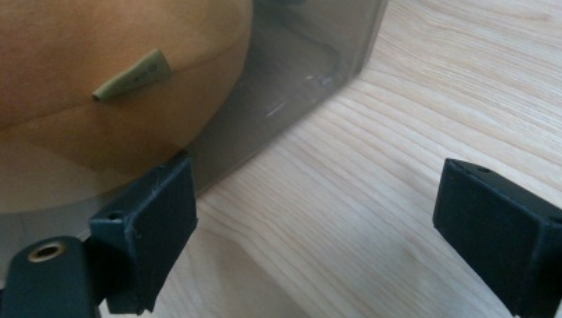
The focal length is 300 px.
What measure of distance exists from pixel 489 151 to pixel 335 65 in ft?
0.252

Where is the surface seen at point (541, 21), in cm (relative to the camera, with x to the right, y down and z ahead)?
(15.2, -8.0, 17.3)

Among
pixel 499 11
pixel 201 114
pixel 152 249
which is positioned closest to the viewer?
pixel 152 249

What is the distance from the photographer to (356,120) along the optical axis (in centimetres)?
14.4

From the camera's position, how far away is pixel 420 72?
158 mm

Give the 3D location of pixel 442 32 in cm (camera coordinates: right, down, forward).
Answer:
(9.5, -7.4, 17.4)

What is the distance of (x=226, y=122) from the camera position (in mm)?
104

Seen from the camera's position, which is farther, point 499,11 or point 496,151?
point 499,11

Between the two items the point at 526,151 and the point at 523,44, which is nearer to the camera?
the point at 526,151

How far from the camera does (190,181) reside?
0.090 m

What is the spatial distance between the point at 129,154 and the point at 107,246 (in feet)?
0.102

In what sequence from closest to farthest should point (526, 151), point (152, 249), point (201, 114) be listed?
point (152, 249), point (201, 114), point (526, 151)

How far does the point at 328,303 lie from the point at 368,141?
0.071m

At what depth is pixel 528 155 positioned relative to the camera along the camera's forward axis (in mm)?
126

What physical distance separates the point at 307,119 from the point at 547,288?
0.106m

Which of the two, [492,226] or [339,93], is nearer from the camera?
[492,226]

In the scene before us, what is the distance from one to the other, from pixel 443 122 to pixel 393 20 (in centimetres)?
8.2

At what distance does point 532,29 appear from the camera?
0.555 ft

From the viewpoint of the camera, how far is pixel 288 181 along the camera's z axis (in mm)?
129

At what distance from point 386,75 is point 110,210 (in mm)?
144

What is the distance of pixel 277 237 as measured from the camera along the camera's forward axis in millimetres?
116

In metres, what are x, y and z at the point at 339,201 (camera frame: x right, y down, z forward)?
(0.024, 0.017, 0.122)

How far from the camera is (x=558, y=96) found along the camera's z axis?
0.142 meters
